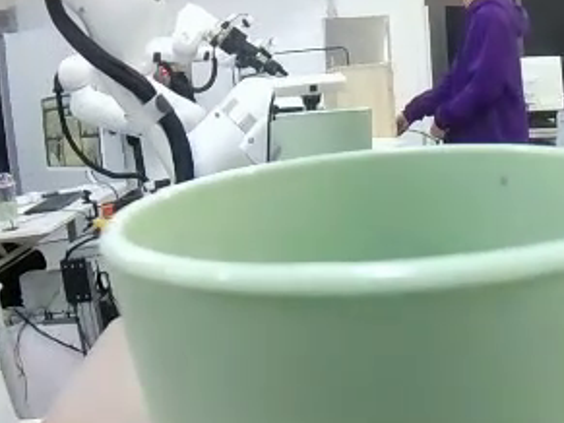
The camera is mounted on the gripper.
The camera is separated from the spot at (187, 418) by 2.7 in.
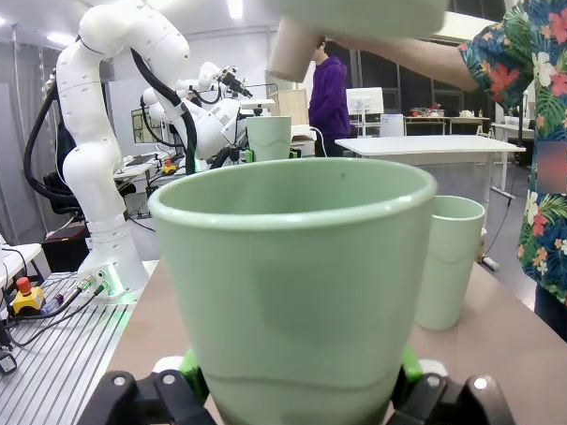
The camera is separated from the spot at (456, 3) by 187.5 in.
